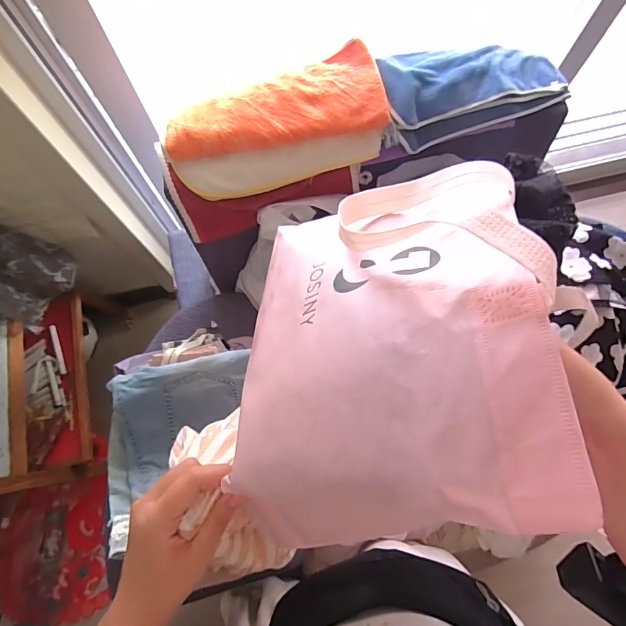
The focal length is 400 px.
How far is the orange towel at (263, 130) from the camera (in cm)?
70.0
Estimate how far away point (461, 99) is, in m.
0.680
